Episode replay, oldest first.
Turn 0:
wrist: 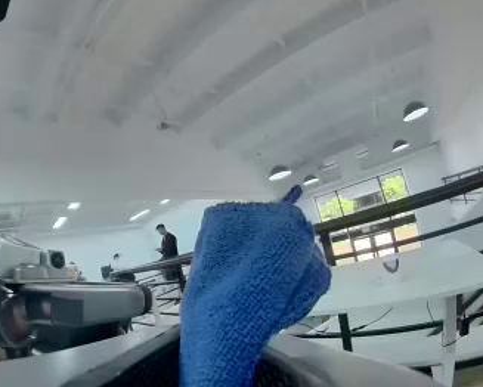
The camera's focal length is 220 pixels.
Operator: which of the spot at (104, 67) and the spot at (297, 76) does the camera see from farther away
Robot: The spot at (297, 76)
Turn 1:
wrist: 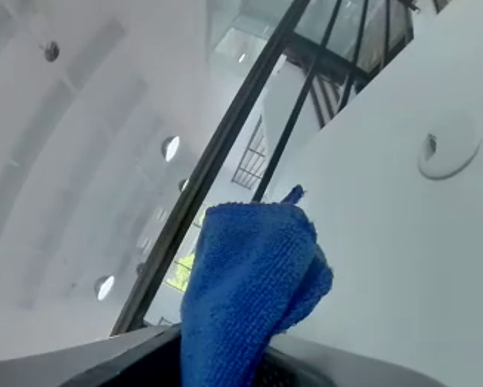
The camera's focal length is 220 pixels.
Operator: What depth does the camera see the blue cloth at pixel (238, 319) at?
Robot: 7 centimetres
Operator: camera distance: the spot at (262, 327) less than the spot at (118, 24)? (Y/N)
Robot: Y
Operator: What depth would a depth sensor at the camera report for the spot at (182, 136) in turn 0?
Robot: 512 centimetres
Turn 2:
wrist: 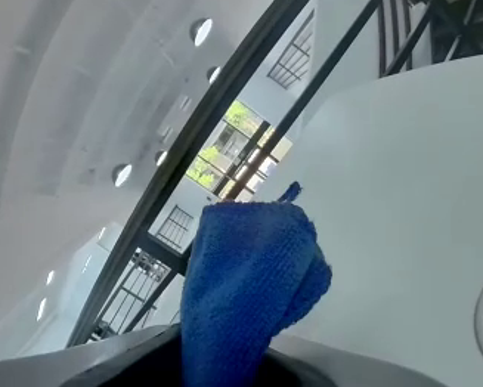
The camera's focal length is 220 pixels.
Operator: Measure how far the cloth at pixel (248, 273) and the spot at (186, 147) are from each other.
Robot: 67 centimetres
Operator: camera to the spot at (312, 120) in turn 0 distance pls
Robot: 612 centimetres
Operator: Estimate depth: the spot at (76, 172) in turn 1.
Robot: 367 centimetres
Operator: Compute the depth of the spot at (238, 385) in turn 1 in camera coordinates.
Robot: 7 centimetres
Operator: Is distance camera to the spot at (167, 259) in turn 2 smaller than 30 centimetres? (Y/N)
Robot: N
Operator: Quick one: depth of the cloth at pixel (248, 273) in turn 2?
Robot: 8 centimetres
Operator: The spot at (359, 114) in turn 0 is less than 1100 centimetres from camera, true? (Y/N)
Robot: Y
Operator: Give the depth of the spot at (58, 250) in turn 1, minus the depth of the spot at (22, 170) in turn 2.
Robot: 73 centimetres
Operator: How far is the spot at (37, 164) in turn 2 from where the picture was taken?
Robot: 331 centimetres
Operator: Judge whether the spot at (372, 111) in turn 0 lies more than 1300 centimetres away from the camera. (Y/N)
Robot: N
